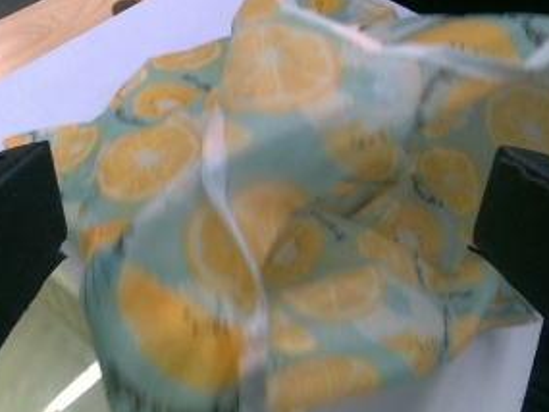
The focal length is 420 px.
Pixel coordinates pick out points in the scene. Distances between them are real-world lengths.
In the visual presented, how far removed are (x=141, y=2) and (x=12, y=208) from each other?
47.3 centimetres

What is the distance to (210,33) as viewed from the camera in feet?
1.512

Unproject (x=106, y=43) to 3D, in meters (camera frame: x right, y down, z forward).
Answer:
(-0.172, -0.167, 0.411)

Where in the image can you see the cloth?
[295, 226]

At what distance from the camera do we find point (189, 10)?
476 mm

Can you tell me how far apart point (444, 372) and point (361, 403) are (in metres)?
0.069

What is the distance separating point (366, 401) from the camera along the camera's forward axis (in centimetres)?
28.9

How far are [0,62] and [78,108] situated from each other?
0.412 ft

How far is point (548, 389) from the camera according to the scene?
0.325 meters

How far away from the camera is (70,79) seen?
1.234 feet

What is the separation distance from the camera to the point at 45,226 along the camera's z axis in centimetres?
7.7

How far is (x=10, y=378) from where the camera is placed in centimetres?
24.3

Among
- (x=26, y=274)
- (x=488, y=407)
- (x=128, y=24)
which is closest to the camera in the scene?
(x=26, y=274)

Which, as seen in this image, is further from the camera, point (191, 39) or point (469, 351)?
point (191, 39)

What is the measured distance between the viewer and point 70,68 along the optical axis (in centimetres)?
38.3

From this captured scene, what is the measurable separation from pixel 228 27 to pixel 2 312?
466 mm

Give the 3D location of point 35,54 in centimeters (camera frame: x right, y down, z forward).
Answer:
(-25.0, -15.9, 41.4)

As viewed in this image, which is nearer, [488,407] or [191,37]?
[488,407]
